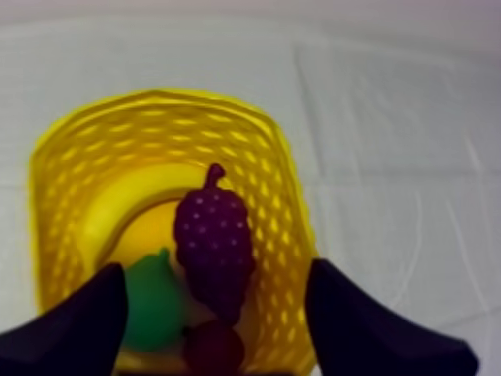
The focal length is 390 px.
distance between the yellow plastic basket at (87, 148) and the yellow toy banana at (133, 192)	53 mm
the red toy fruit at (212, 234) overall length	108 mm
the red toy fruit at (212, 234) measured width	57 mm
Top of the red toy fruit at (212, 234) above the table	49 mm
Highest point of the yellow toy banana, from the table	41 mm
